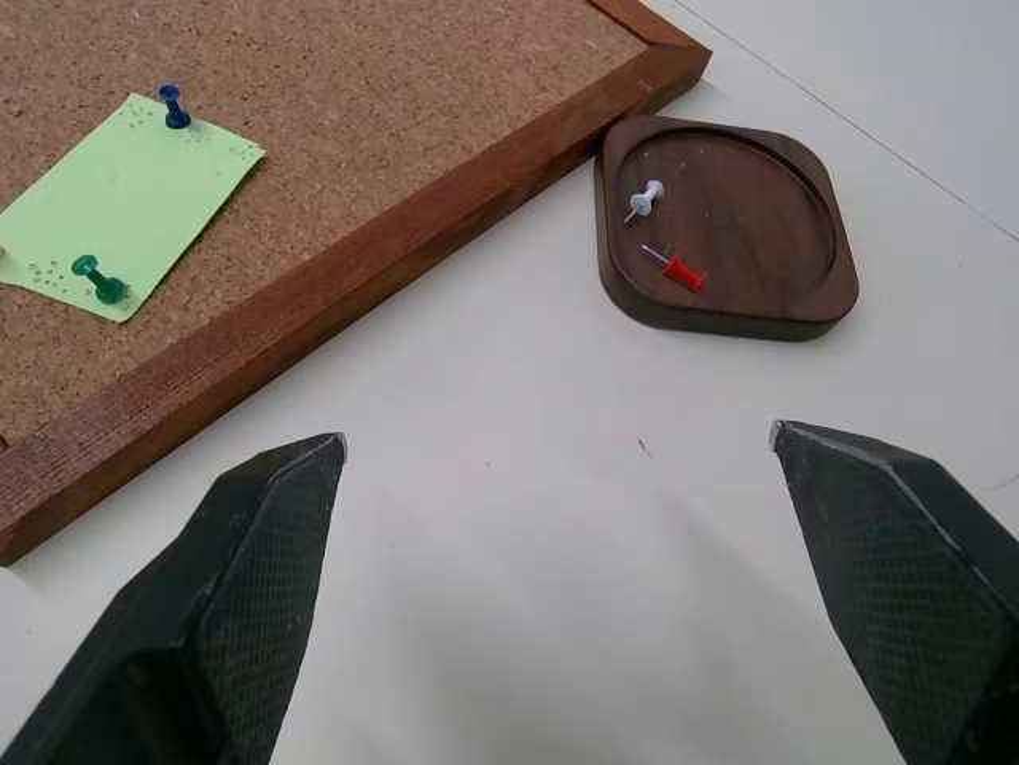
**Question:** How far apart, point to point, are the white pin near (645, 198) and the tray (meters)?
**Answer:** 0.062 m or so.

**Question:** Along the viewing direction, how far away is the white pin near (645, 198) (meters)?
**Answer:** The camera is 0.214 m from the white pin near (645, 198).

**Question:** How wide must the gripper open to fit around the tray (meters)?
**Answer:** Close to 0.091 m.

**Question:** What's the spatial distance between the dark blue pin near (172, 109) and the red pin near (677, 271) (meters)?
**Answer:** About 0.171 m apart.

